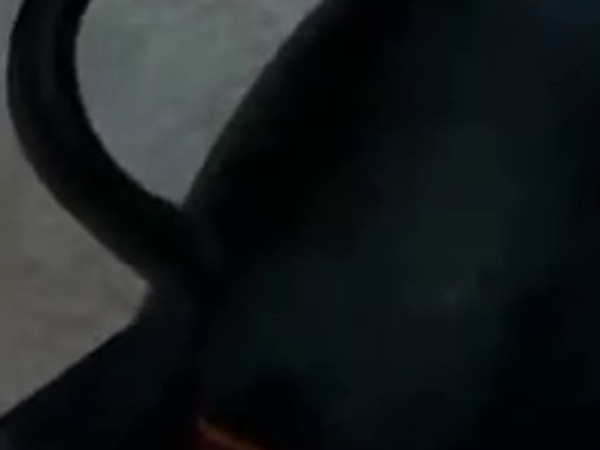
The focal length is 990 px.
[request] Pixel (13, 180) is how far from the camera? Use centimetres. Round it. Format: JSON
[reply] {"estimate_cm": 25}
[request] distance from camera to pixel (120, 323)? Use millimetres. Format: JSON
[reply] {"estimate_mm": 226}
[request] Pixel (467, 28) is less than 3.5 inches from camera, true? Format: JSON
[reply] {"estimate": false}
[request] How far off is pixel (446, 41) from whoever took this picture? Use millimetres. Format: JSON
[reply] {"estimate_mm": 136}
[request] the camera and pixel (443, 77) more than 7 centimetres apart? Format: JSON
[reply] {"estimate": true}
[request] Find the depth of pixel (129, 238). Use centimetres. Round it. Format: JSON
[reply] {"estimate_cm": 13}
